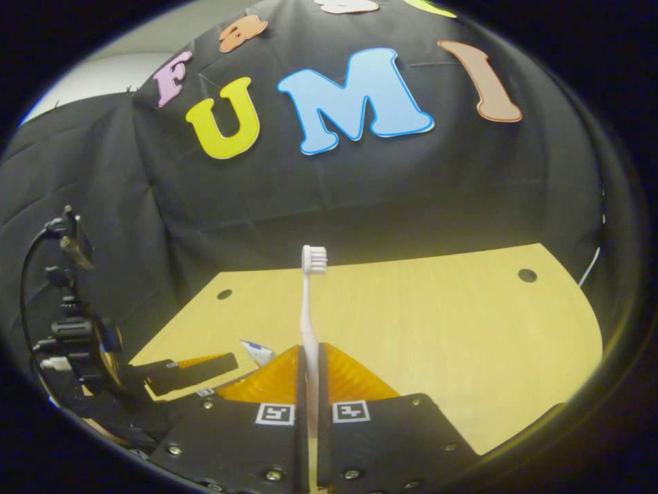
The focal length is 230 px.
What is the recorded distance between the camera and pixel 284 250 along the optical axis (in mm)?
767

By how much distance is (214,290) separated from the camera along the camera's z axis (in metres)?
0.650

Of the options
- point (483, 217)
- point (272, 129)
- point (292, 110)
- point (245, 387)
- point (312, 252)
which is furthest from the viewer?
point (272, 129)

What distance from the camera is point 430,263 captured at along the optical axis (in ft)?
1.777

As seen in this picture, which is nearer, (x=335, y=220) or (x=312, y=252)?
(x=312, y=252)

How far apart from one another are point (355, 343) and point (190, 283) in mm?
1013

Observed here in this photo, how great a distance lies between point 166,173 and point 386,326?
109.8 centimetres

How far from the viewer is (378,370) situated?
295mm

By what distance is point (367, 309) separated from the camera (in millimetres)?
444

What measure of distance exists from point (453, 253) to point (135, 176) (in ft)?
4.704

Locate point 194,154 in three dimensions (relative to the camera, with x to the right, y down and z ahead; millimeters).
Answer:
(-531, -430, 692)

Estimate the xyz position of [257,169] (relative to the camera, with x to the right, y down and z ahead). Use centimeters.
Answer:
(-23.1, -29.4, 65.8)

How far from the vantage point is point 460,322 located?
0.335 m

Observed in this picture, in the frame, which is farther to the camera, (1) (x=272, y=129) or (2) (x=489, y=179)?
(1) (x=272, y=129)

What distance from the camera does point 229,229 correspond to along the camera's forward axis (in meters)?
0.793

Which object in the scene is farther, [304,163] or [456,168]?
[304,163]

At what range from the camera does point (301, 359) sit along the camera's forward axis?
0.114 metres

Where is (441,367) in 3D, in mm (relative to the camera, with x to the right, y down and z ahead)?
(181, 210, 263)

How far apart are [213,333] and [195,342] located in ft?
0.189

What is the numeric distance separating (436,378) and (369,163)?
0.547 m

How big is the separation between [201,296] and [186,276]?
490mm

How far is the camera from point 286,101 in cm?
51.4

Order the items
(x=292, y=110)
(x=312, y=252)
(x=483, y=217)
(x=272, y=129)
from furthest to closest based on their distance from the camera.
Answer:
1. (x=272, y=129)
2. (x=292, y=110)
3. (x=483, y=217)
4. (x=312, y=252)
